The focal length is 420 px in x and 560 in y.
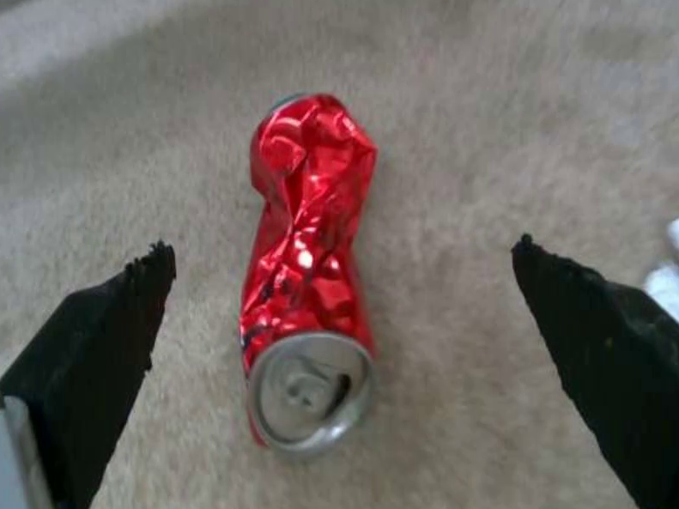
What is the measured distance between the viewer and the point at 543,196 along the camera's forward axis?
0.721 ft

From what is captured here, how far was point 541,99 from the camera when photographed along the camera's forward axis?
245 millimetres

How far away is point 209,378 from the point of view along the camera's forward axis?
0.717 ft

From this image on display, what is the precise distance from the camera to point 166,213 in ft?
0.876

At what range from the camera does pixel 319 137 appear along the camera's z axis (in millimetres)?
211

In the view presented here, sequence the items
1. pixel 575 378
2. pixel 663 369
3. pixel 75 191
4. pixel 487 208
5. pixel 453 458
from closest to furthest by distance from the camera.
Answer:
pixel 663 369 → pixel 575 378 → pixel 453 458 → pixel 487 208 → pixel 75 191

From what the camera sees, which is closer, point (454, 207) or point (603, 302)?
point (603, 302)

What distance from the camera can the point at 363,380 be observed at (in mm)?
190

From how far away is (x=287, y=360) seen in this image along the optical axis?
0.176 metres

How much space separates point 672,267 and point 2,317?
0.371 m

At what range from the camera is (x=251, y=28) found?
32.6 centimetres

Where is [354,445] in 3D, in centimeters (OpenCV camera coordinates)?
(0.7, 6.6, 19.2)

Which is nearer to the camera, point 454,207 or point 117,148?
point 454,207

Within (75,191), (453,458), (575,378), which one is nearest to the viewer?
(575,378)

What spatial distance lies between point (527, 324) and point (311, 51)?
0.201 m

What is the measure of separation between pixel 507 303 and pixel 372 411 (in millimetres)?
74

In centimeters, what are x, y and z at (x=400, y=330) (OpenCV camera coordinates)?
(2.9, 2.8, 20.7)

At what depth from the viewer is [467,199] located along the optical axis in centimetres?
22.8

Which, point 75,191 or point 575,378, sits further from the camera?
point 75,191

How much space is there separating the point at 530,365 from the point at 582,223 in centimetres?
6.3

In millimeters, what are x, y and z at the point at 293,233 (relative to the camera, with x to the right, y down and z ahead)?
(-22, -7, 194)

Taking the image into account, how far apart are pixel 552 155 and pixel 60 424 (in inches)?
9.24

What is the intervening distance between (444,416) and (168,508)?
0.134 meters
